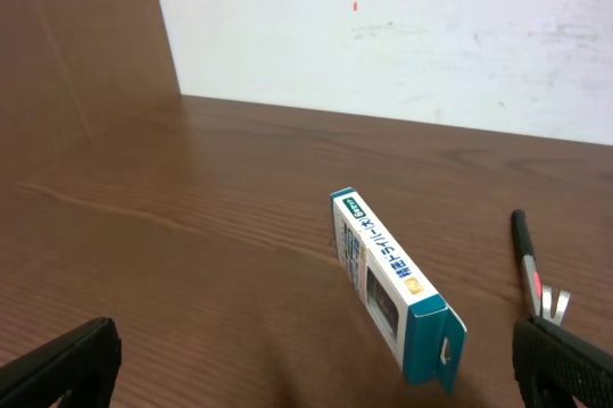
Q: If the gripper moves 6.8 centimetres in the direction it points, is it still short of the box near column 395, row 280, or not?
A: yes
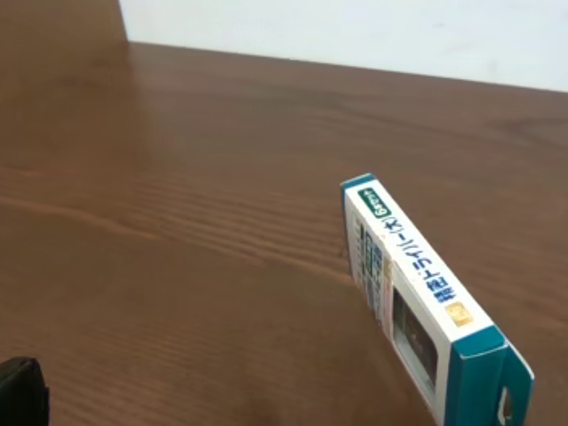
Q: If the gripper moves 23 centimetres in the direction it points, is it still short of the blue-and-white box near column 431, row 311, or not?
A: no
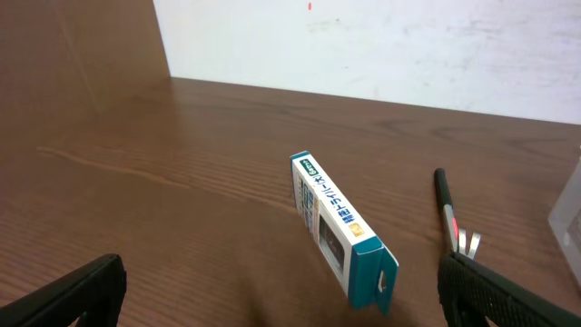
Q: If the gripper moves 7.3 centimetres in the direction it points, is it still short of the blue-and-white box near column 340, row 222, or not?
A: yes
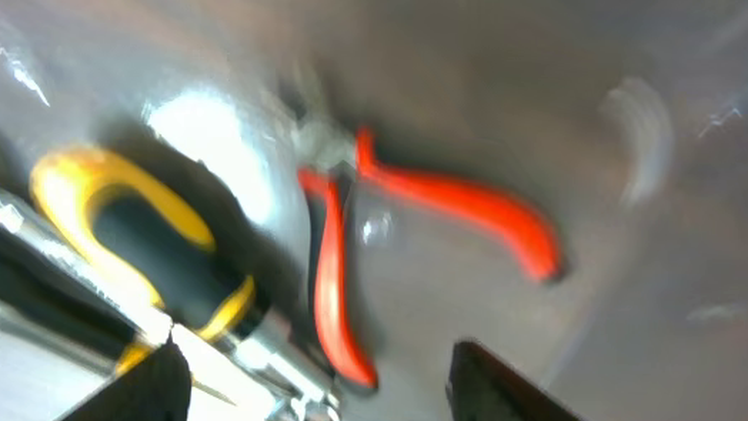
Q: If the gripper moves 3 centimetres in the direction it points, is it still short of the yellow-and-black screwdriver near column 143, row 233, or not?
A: yes
